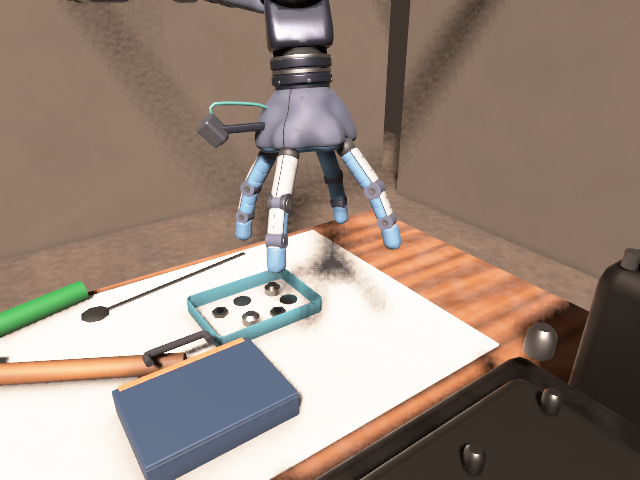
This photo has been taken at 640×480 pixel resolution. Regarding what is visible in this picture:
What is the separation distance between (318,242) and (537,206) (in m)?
1.991

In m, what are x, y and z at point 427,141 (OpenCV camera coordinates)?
(0.693, -0.635, 3.123)

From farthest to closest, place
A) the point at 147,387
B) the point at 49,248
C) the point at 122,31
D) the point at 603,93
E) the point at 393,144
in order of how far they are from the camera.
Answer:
1. the point at 393,144
2. the point at 49,248
3. the point at 122,31
4. the point at 603,93
5. the point at 147,387

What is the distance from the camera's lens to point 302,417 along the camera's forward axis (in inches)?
22.76

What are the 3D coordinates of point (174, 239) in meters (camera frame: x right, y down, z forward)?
(-0.852, -0.003, 2.836)

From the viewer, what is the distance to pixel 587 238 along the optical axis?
7.925 feet

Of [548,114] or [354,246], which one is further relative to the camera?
[548,114]

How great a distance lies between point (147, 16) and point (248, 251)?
7.172 ft

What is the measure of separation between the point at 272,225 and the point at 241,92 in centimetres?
281.7

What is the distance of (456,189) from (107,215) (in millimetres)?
2120

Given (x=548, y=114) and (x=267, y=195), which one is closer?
(x=548, y=114)

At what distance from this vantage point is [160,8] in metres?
2.619

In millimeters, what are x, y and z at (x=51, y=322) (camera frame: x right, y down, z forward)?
(-416, 128, 750)

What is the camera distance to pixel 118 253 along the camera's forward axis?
2.680 metres

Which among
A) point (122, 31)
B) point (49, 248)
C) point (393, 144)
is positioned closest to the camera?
point (122, 31)

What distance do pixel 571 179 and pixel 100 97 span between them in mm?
2483

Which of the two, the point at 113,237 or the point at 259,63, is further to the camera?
the point at 259,63

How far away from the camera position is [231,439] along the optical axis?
1.740ft

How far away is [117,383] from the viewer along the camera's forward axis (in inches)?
24.81

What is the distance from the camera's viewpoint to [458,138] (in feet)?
9.557

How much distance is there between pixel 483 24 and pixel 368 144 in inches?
55.22

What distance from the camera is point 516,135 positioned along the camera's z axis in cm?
259.1

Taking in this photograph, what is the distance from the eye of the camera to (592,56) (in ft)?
7.152
